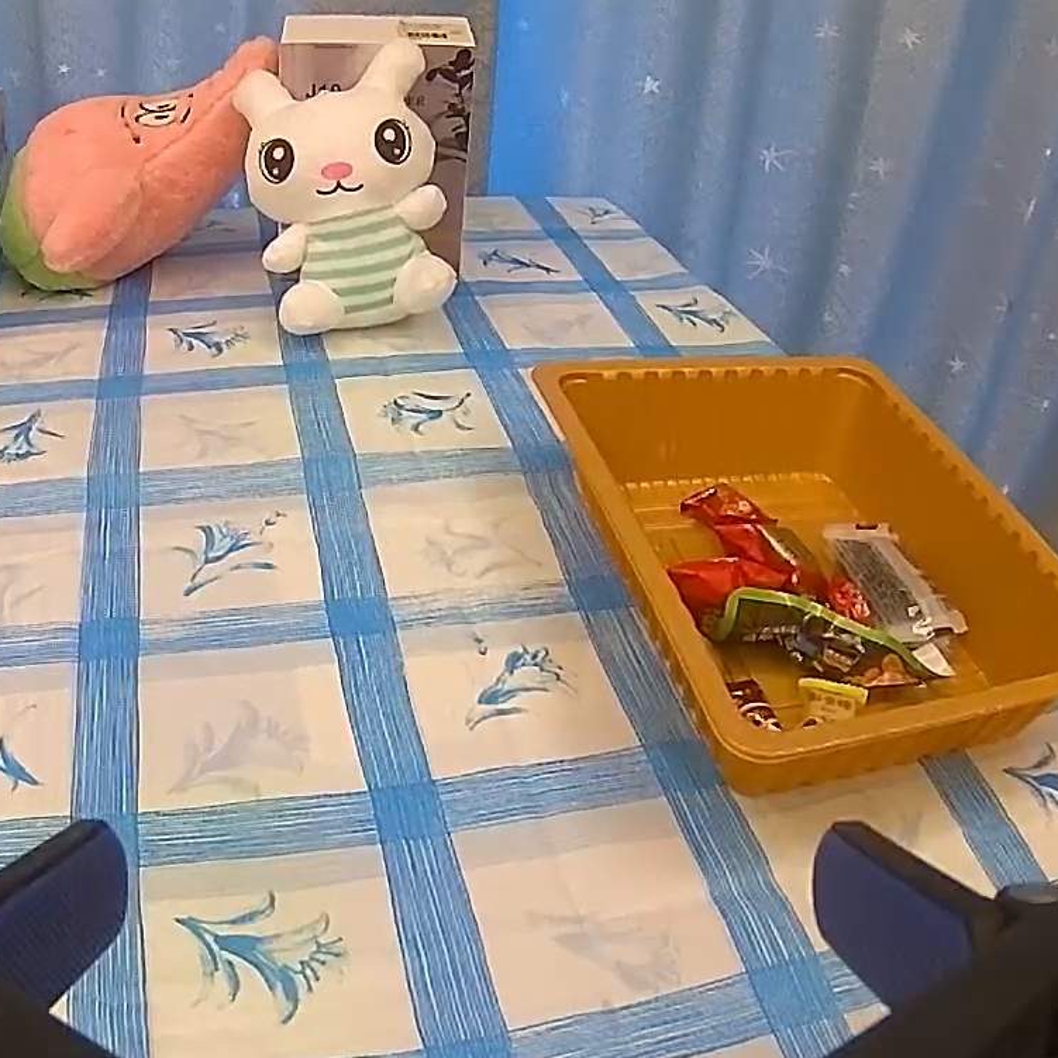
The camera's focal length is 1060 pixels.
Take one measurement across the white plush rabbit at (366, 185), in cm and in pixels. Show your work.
True size: about 11.7 cm
Endpoints: (255, 205), (429, 175)
Size in the image = sqrt((429 - 255)^2 + (205 - 175)^2) = 177 px
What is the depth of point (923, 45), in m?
0.81
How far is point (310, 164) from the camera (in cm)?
63.2
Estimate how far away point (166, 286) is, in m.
0.74
